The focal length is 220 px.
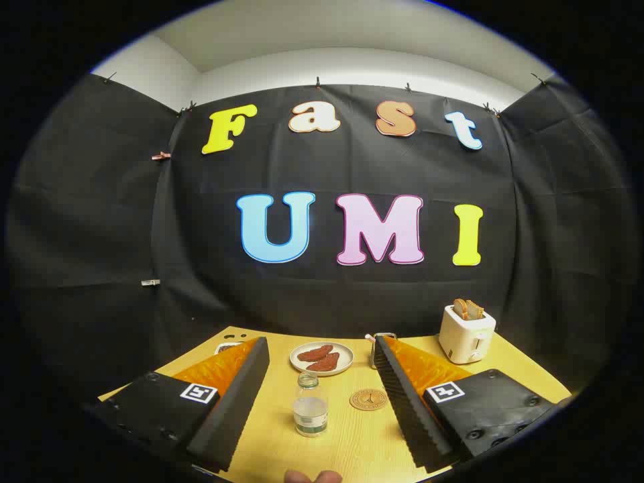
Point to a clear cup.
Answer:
(374,362)

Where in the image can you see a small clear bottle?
(310, 406)

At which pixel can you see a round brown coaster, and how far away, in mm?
[368, 400], 380 mm

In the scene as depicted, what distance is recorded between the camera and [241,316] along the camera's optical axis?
858 mm

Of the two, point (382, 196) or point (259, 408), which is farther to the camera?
point (382, 196)

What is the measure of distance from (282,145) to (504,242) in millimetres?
1175

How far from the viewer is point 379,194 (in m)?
0.845

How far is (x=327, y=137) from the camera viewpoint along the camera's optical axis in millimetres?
871

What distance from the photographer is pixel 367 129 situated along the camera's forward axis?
86.5cm

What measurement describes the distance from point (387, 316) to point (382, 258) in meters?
0.277

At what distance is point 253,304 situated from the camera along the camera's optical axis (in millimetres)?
854

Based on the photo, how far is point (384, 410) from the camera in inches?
13.16

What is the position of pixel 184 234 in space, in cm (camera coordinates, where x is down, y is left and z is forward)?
(-4.5, 64.6, 89.4)

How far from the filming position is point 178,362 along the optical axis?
0.490 meters

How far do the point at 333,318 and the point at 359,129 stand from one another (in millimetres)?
945

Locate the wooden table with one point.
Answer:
(354, 443)

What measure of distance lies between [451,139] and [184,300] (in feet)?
5.223

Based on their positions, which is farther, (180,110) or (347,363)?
(180,110)

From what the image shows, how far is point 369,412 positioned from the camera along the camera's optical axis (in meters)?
0.334

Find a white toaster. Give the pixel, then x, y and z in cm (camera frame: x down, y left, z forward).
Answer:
(467, 333), at (29.9, -41.6, 47.6)

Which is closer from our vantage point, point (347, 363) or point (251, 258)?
point (347, 363)

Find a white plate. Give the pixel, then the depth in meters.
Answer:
[322,357], 0.599 meters

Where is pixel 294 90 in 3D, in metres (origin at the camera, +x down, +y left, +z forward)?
(-0.918, 0.150, 0.895)
